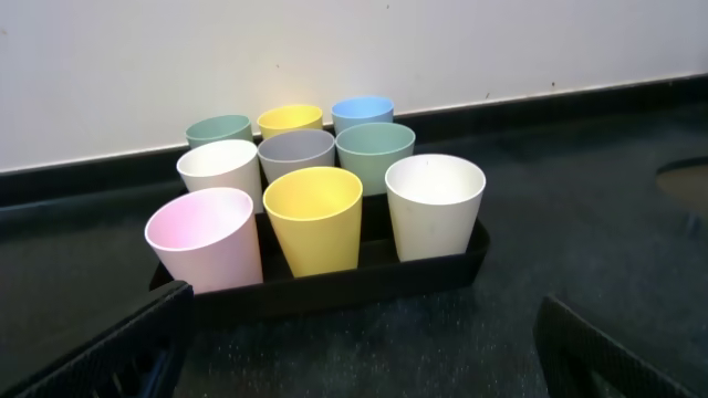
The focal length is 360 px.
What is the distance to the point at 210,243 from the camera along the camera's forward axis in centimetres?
23.3

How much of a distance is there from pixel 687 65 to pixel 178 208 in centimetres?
78.6

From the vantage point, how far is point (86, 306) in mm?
316

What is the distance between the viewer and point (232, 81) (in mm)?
480

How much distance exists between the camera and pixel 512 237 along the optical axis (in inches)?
13.78

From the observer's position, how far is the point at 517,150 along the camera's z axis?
0.503m

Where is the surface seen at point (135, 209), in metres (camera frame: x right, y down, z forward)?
(-0.268, 0.012, 0.449)

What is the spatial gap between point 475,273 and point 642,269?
146mm

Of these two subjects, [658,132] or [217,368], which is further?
[658,132]

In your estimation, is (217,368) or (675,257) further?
(675,257)

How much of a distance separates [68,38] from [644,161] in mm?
728

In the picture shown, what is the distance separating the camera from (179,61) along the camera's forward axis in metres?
0.457

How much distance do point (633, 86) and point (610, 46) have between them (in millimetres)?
82

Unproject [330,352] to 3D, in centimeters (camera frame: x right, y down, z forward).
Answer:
(-1.3, 11.0, 25.9)

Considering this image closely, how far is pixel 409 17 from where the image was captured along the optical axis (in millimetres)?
475

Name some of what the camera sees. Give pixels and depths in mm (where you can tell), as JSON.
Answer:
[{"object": "tray", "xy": [365, 281], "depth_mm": 277}, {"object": "pink cup", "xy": [207, 239]}]

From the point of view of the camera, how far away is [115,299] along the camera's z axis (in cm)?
32.1

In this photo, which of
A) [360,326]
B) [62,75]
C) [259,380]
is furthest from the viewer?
[62,75]
